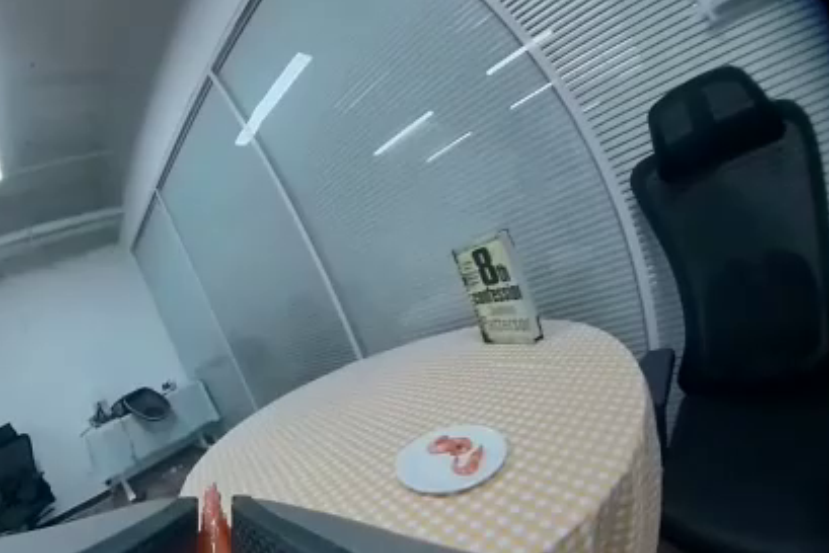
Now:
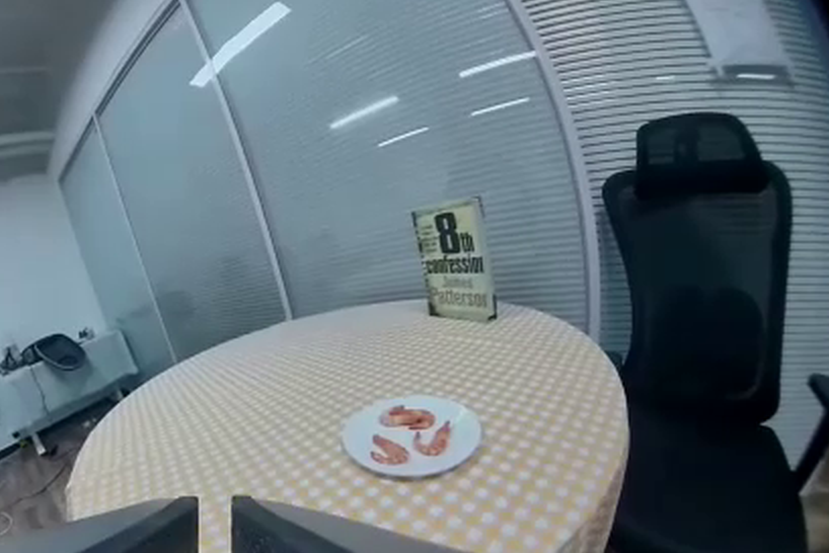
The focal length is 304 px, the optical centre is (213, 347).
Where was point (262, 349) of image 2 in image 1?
[333, 392]
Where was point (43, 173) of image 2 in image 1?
[116, 244]
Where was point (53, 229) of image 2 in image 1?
[131, 293]
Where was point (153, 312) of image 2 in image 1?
[229, 361]
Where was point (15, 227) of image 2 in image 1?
[97, 294]
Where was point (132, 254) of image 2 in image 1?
[206, 310]
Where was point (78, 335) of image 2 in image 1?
[161, 387]
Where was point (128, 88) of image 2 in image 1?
[182, 162]
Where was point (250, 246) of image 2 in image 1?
[313, 293]
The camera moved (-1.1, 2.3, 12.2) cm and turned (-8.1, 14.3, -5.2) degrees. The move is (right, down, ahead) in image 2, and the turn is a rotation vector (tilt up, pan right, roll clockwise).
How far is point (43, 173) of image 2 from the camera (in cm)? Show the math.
Same point in image 1: (116, 244)
Lens distortion: too large to triangulate
Depth by eye ≈ 265.2 cm
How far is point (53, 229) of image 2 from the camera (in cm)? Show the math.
Same point in image 1: (131, 293)
Lens distortion: too large to triangulate
Depth by eye ≈ 272.0 cm
